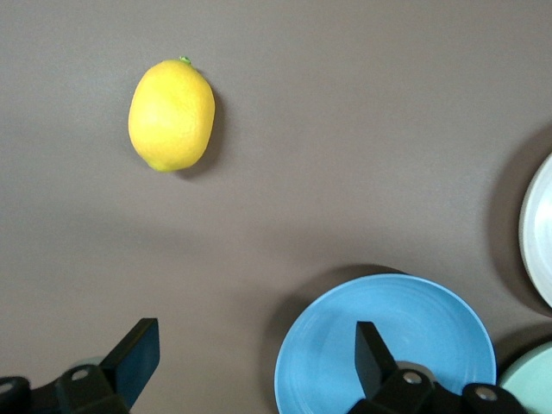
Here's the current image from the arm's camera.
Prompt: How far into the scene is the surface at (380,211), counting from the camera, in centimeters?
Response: 30.6 cm

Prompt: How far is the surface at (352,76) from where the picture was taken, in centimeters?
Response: 29.2 cm

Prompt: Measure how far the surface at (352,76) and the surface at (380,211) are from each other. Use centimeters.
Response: 12.3 cm

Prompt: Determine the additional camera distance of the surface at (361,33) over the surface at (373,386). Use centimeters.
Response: 16.7 cm

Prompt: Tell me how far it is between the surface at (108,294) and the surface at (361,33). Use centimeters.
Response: 33.0 cm

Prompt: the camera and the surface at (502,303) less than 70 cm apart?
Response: yes

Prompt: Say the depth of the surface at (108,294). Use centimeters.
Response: 31.2 cm

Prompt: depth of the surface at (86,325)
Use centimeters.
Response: 31.6 cm

